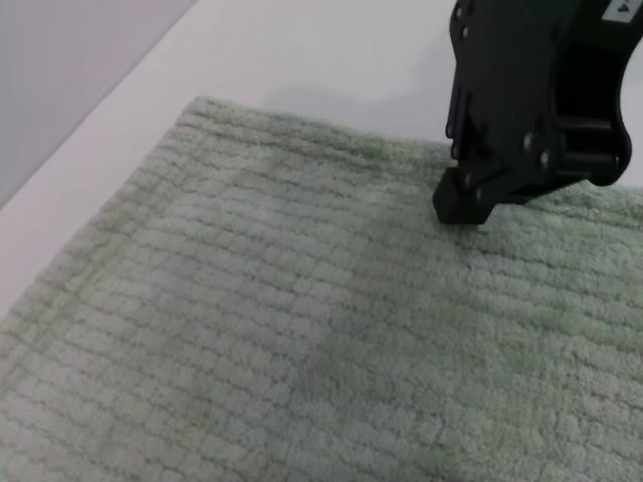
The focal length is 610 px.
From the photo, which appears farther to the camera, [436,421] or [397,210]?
[397,210]

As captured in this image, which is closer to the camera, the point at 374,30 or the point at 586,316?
the point at 586,316

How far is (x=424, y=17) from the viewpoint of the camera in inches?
13.81

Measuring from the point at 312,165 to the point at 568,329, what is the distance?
136mm

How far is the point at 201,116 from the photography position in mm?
326

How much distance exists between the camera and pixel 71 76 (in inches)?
13.67

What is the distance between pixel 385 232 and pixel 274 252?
0.159 feet

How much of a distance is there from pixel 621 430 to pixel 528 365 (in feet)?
0.11

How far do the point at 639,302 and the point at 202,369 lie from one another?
0.532 ft

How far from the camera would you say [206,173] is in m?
0.31

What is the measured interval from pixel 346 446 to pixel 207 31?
28.3 cm

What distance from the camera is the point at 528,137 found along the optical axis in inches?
6.78

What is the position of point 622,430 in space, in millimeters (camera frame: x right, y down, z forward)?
(98, 59, 197)

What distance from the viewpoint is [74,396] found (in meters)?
0.24

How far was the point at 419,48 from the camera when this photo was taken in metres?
0.34

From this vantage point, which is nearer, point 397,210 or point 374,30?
point 397,210

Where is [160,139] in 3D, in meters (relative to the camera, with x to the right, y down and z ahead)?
(-0.081, -0.055, 0.322)

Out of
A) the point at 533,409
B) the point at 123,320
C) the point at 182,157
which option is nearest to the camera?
the point at 533,409

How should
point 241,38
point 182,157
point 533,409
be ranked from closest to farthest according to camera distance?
1. point 533,409
2. point 182,157
3. point 241,38

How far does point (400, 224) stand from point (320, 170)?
52mm

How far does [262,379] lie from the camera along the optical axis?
0.756 ft

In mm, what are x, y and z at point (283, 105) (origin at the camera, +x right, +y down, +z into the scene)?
(-16, -75, 332)

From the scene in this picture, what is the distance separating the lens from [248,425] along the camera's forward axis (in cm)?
22.1
